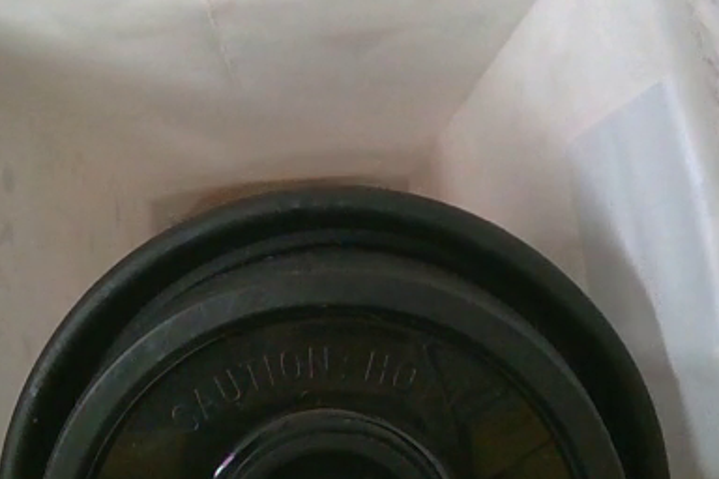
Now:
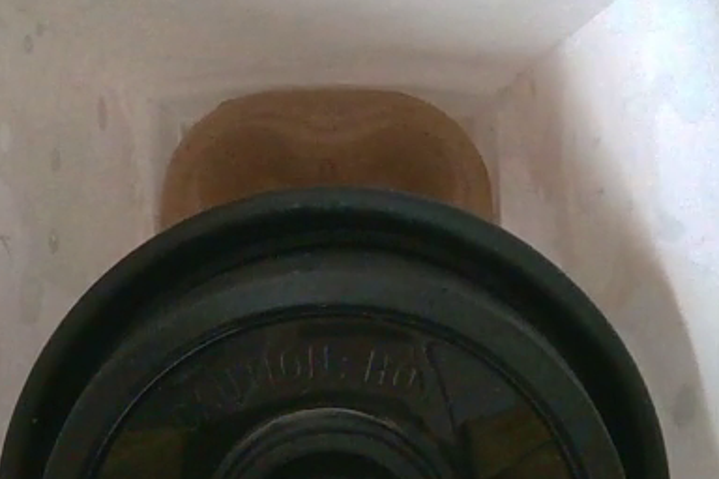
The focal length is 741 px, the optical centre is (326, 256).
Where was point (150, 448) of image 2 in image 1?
moved
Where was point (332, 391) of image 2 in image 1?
moved
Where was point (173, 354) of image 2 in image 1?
moved
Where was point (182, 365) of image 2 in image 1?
moved
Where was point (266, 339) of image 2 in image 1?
moved
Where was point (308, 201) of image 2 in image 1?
moved
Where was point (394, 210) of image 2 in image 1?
moved
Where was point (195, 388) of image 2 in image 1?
moved
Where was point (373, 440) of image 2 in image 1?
moved
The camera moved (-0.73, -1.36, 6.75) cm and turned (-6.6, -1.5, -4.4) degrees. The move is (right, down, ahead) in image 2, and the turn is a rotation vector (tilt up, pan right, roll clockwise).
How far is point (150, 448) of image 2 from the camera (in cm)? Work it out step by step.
Same point in image 1: it moved, so can't triangulate
Estimated depth ~ 8.1 cm
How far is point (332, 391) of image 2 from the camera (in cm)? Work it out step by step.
Same point in image 1: it moved, so can't triangulate
Estimated depth ~ 8.0 cm
